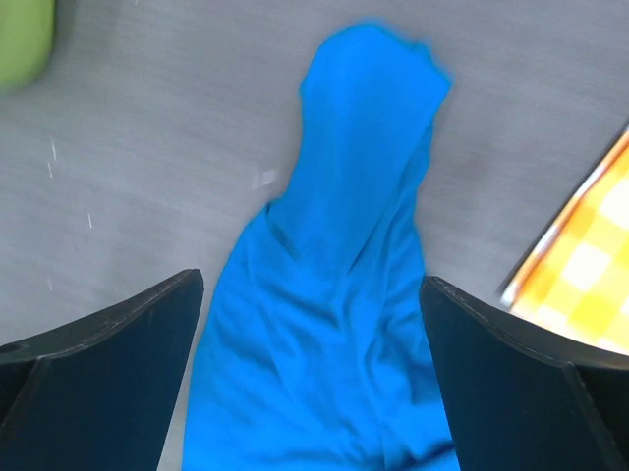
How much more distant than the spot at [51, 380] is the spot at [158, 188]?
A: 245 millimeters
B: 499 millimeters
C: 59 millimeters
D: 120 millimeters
A
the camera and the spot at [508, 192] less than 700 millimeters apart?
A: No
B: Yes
B
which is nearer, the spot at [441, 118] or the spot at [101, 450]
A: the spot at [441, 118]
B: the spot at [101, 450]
B
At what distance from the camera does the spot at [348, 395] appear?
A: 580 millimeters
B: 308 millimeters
B
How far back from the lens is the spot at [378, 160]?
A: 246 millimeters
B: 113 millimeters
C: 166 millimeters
A
